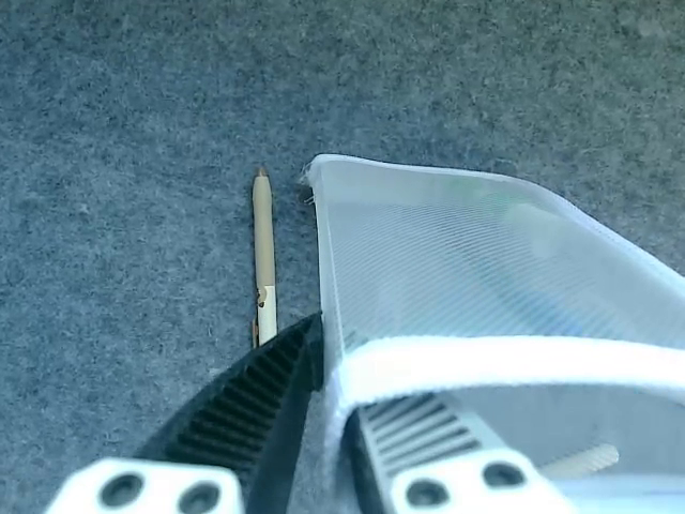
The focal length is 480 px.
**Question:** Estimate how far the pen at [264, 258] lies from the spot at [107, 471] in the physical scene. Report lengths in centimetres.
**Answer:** 21.0 cm

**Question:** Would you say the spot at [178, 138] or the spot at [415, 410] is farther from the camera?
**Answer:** the spot at [178, 138]

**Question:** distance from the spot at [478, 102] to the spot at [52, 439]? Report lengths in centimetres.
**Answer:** 32.2 cm

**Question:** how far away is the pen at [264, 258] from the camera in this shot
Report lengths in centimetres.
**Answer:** 28.1 cm

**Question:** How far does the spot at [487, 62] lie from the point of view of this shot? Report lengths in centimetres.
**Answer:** 29.3 cm

